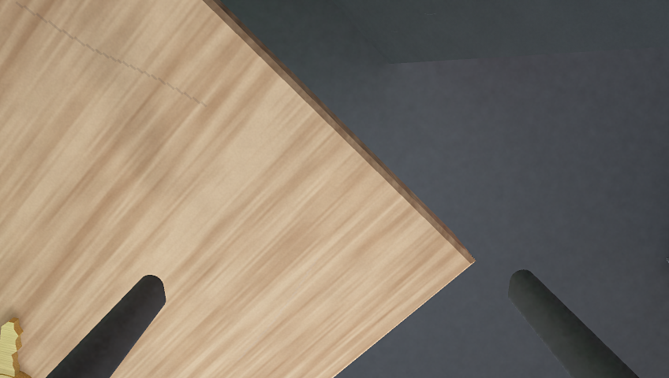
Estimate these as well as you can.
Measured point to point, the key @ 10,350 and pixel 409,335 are 1018 millimeters apart.
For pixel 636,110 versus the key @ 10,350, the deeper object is pixel 636,110.
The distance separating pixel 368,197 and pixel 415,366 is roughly 1100 millimeters.
